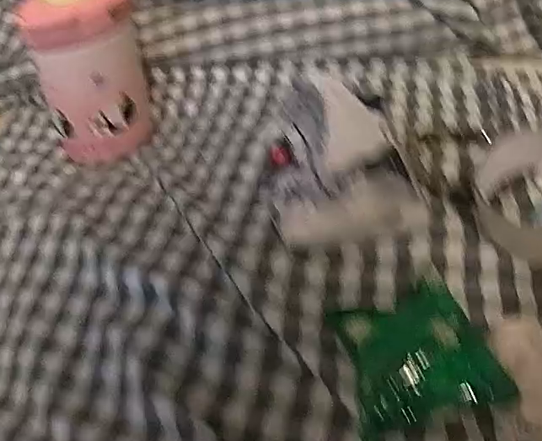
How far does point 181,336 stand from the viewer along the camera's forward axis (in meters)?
0.252

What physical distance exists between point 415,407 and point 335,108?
16.0cm

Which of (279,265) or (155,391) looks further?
(279,265)

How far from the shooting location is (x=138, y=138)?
1.293ft

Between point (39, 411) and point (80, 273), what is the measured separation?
9.2 centimetres

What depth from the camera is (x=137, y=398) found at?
22.5 cm

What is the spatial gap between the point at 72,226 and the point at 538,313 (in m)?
0.279

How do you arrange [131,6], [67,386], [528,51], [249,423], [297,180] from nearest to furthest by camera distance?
[249,423], [67,386], [297,180], [131,6], [528,51]

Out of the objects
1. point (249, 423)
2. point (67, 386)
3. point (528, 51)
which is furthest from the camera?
point (528, 51)

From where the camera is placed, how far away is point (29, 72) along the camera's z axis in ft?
1.463

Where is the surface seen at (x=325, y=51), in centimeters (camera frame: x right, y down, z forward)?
(4.3, -14.2, 41.9)

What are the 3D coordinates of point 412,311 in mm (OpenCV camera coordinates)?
(62, 39, 220)

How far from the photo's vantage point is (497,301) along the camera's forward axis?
0.792ft

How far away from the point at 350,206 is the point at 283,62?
212 millimetres

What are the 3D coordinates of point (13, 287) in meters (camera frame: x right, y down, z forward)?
(-0.163, 0.036, 0.296)

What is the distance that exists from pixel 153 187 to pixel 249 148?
0.071m

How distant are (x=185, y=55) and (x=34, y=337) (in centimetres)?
26.6

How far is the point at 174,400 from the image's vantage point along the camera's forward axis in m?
0.222

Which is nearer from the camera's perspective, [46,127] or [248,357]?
[248,357]

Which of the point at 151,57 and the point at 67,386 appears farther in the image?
the point at 151,57

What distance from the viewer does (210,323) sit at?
0.253 metres

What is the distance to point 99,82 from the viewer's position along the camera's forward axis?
0.345m

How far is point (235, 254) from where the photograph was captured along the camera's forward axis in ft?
0.923
